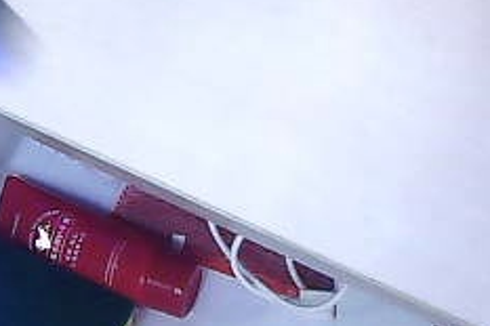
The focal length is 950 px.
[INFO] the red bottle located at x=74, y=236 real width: 3.5 cm
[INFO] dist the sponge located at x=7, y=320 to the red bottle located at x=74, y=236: 6.1 cm
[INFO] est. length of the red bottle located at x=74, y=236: 12.2 cm
